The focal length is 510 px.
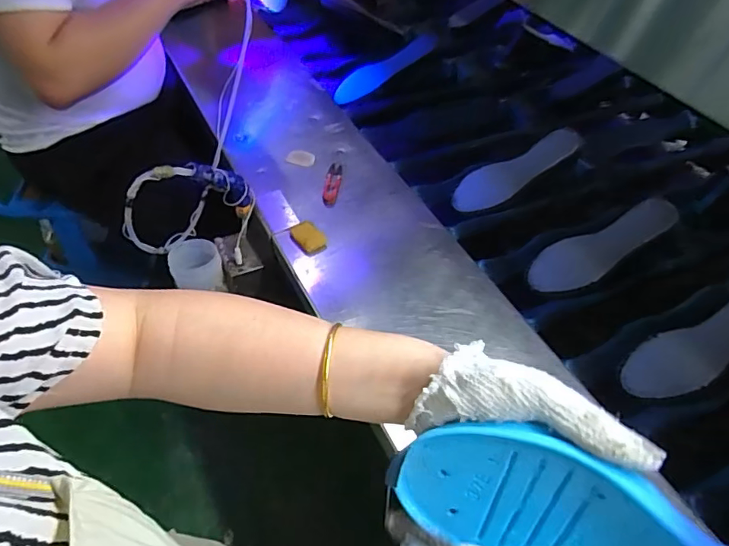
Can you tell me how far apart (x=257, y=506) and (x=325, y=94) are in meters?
0.949

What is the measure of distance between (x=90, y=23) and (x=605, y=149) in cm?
96.8

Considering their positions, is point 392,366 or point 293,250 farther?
point 293,250

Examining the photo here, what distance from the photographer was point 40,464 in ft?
0.715

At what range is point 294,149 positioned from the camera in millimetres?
877

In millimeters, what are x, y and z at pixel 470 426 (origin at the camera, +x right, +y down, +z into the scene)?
(60, 87, 289)

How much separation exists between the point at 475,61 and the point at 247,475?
1155 mm

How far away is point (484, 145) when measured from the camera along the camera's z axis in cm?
102.7

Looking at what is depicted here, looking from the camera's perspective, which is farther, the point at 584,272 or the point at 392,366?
the point at 584,272

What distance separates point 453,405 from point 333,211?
53.2 cm

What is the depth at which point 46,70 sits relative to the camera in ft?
2.489

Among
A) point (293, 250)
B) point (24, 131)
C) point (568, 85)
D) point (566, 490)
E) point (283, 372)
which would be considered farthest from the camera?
point (568, 85)

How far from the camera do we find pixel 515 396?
0.282m

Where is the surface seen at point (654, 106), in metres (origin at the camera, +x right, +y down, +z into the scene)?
(0.680, -0.392, 1.199)

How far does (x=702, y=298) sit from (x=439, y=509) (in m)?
0.640

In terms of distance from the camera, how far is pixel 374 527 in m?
1.169

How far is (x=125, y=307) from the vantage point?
12.42 inches

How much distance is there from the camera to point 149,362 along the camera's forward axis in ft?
1.018

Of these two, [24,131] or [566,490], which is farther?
[24,131]

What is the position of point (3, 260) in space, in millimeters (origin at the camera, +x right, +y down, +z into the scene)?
(-184, -6, 260)

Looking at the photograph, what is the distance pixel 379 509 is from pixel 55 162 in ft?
3.439

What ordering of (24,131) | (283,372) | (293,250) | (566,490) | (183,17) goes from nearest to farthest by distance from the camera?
1. (566,490)
2. (283,372)
3. (293,250)
4. (24,131)
5. (183,17)

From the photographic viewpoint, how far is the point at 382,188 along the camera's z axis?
0.815 m
